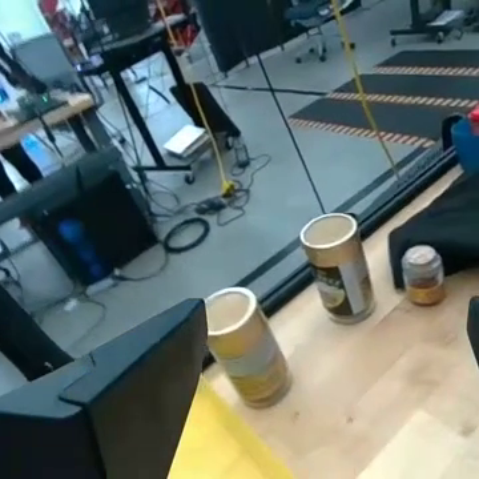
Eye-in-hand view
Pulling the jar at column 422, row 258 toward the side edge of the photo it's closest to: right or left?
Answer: right
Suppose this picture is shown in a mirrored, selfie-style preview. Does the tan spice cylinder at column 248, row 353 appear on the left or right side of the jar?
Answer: right
